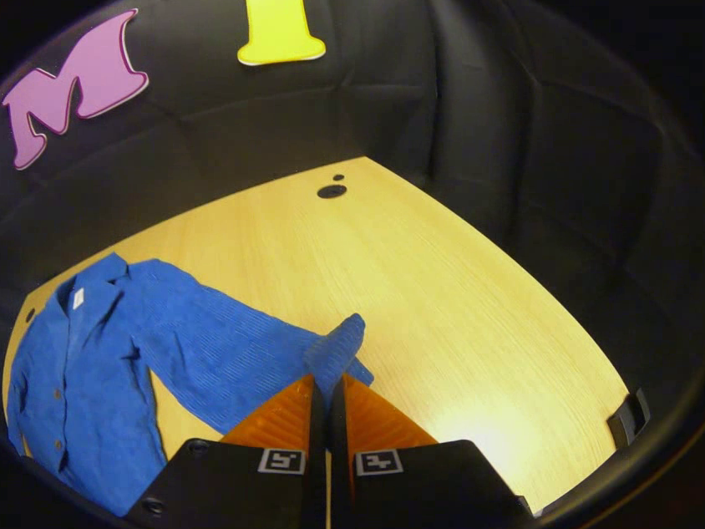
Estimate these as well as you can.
In this image, the depth of the pale wooden counter at pixel (448, 300) is roughly 10 inches.
The camera is separated from pixel (292, 349) by 9 inches.
Pixel (542, 219) appears at a camera distance of 18 inches.
Between pixel (395, 183) and pixel (236, 384), the more distant from the lens is pixel (395, 183).
The camera is separated from the black cloth wall at pixel (490, 133) by 18 inches.
In this image, the depth of pixel (219, 256) is roughly 14 inches.
